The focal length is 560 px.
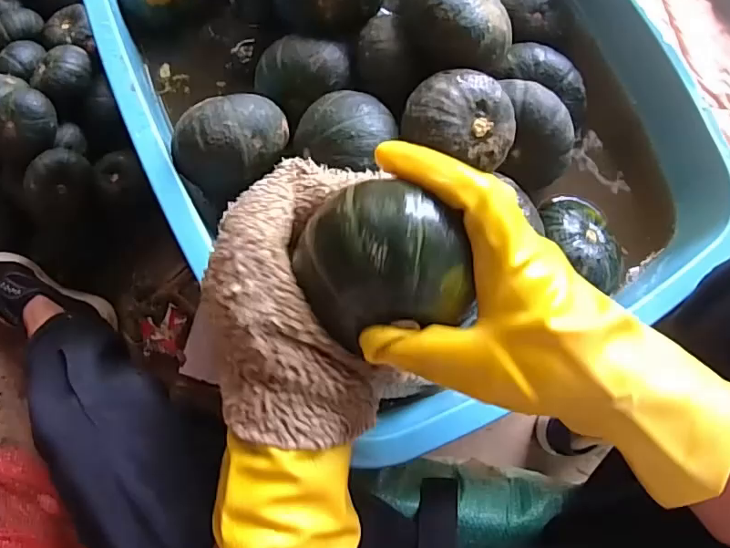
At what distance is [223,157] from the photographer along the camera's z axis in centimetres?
37.8

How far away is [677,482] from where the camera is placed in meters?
0.242

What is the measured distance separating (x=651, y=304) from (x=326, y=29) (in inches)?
13.07

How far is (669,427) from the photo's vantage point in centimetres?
23.7

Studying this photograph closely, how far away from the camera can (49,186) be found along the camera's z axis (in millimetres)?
578

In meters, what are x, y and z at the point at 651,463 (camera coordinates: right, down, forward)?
(0.148, 0.093, 0.246)

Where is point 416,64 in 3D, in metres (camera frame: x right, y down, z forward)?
(0.040, -0.152, 0.388)

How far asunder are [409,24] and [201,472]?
13.20 inches

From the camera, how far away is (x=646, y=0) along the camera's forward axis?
777mm

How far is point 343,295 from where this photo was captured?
261 mm

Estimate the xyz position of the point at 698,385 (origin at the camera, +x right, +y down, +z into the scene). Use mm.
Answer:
(175, 55, 249)

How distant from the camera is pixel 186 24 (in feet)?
1.609

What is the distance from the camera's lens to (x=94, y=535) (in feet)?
0.948

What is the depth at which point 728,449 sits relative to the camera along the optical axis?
234 mm
